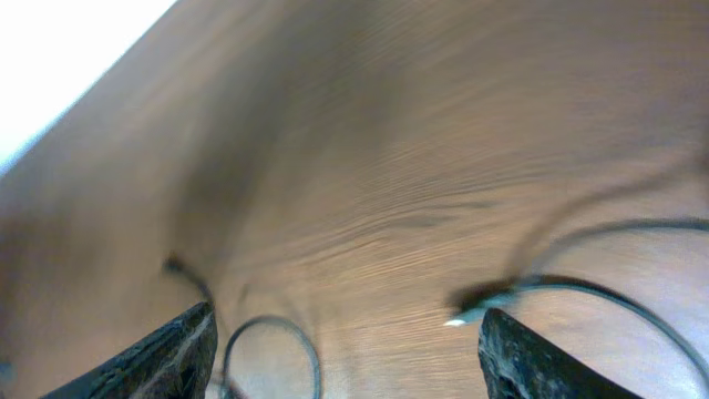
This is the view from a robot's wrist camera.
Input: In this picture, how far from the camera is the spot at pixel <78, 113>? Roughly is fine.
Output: 65 centimetres
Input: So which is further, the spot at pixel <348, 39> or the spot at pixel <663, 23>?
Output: The spot at pixel <348, 39>
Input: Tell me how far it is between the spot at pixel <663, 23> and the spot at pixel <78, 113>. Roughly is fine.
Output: 83 centimetres
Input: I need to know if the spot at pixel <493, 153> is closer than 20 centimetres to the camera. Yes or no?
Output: No
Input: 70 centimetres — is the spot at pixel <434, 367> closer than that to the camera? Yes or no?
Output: Yes
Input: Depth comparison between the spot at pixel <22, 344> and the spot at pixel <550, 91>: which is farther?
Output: The spot at pixel <22, 344>
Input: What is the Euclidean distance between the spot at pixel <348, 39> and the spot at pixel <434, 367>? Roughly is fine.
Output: 33 centimetres
